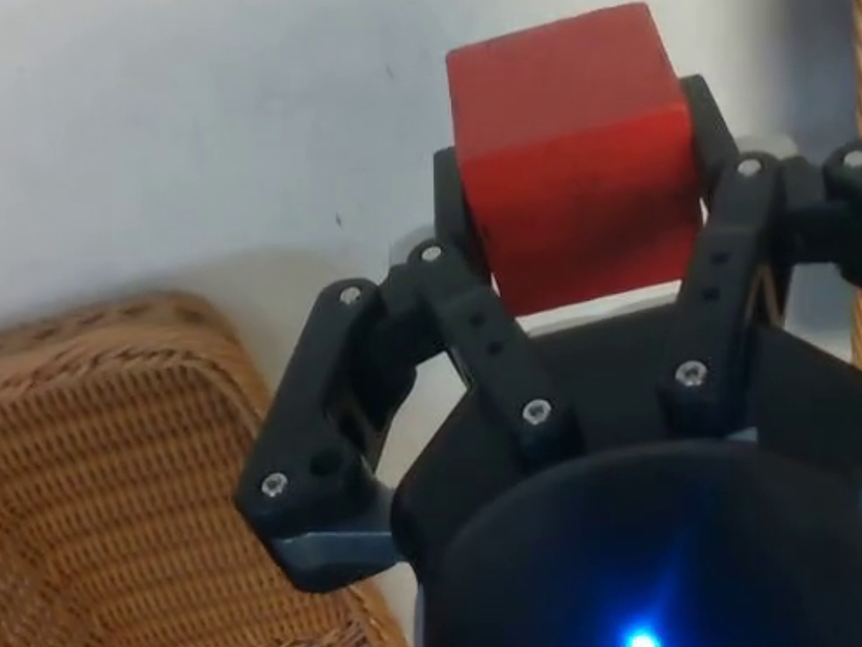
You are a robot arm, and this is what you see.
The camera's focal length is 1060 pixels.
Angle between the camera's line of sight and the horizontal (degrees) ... 51
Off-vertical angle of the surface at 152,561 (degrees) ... 89
